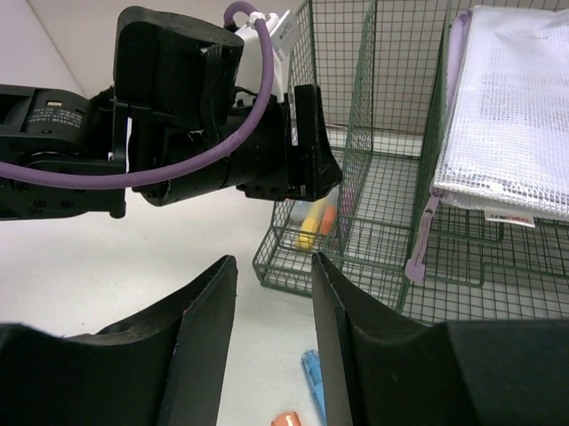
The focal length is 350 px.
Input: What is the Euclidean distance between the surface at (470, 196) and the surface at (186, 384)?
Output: Approximately 19.6 cm.
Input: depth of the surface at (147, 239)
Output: Approximately 53.6 cm.
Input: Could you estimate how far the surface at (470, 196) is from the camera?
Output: Approximately 21.1 cm.
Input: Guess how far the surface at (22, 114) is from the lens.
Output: Approximately 19.4 cm.
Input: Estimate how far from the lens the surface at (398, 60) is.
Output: Approximately 57.5 cm.
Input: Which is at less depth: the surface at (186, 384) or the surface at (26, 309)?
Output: The surface at (186, 384).
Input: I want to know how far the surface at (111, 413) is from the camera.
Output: Approximately 5.0 cm.
